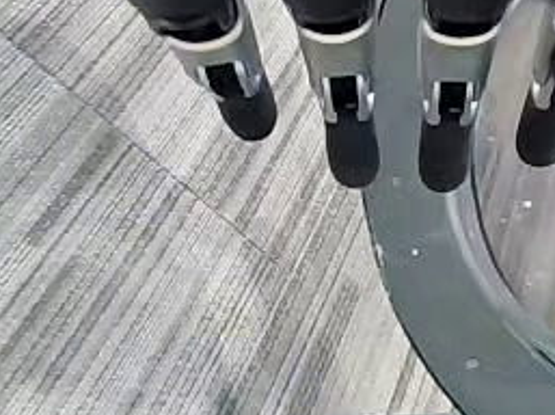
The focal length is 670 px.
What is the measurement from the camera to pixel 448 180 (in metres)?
0.167

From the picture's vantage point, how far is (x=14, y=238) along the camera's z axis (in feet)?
1.581

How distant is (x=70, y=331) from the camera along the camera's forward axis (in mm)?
486

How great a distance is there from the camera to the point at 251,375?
56.0 cm

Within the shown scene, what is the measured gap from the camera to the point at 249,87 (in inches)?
6.26

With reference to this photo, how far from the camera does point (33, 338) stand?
472 millimetres

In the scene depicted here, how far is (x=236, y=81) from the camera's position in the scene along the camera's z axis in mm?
156

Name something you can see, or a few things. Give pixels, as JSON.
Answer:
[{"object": "washer door", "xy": [502, 342]}]
